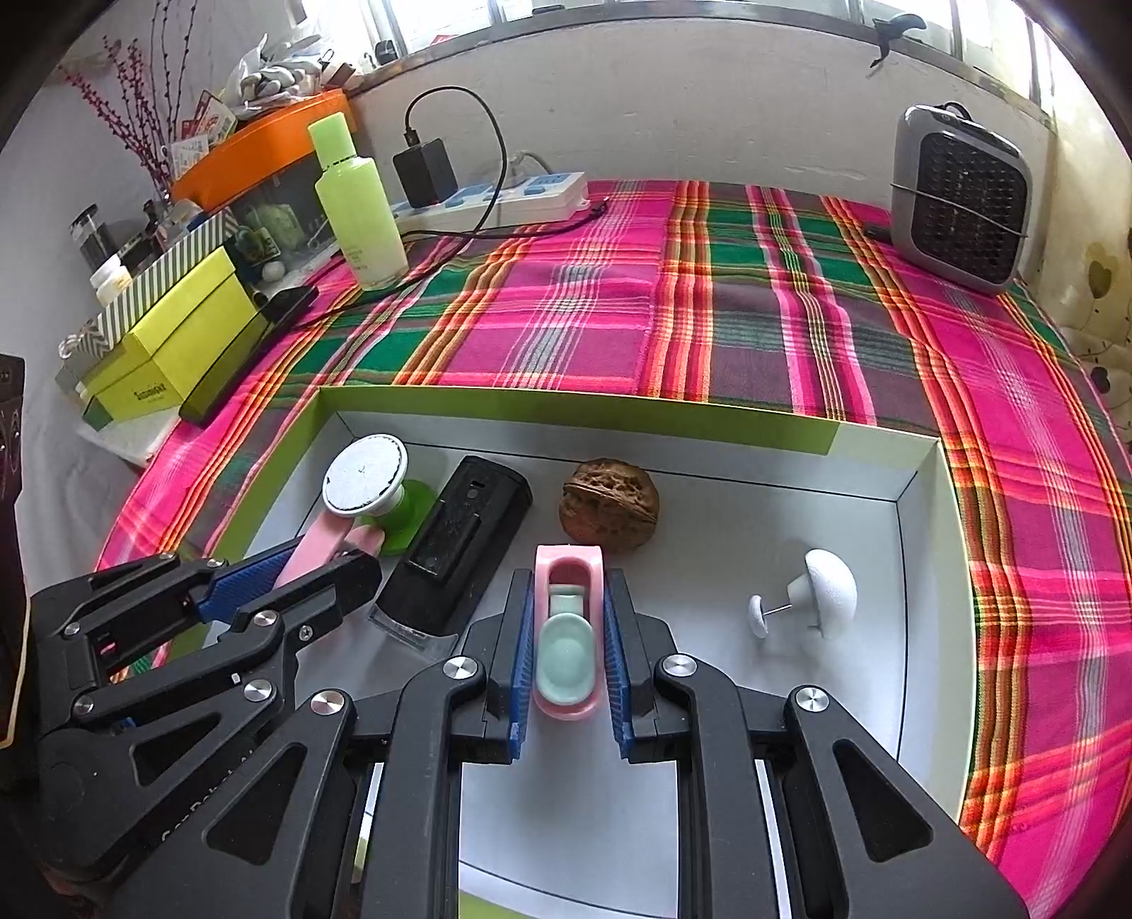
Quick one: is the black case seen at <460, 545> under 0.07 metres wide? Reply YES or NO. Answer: YES
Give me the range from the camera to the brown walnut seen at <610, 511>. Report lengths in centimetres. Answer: Approximately 12.4 centimetres
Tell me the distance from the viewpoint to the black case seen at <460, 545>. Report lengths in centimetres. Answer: Approximately 12.6 centimetres
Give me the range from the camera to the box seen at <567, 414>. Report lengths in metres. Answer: Approximately 0.143 metres
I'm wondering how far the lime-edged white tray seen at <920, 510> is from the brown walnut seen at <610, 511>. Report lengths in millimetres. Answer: Approximately 102 millimetres
